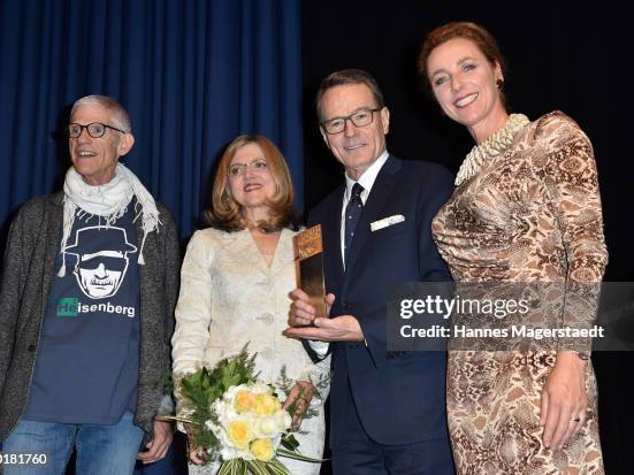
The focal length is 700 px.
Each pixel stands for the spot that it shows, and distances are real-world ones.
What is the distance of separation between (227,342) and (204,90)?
2.01 metres

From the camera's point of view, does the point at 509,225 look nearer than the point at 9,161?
Yes

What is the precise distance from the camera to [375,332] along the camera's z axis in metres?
1.90

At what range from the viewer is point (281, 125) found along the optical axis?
383cm

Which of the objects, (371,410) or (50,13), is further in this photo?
(50,13)

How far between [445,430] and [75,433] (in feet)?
4.17

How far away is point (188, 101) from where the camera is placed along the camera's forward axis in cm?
386

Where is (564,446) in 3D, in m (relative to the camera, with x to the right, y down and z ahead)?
(0.55, 0.46, 1.55)

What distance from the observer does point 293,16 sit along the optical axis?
386 cm

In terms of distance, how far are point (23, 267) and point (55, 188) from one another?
1.47 m

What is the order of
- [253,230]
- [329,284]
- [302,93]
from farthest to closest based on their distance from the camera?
[302,93]
[253,230]
[329,284]

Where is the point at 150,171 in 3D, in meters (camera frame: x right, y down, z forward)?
(-0.90, -0.35, 3.79)

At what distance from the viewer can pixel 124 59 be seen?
392cm

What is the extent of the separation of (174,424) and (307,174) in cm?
165

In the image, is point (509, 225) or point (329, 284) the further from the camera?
point (329, 284)

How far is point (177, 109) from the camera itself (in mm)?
3861

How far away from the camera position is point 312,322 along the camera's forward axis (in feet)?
6.36

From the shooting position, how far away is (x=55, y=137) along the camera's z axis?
12.8ft

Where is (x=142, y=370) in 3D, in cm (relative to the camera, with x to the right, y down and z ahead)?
(-59, 45, 236)

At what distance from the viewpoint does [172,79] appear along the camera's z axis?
387 cm

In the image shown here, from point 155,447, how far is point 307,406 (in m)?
0.75

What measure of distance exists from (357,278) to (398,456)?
0.49 m

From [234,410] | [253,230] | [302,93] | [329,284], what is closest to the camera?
[234,410]
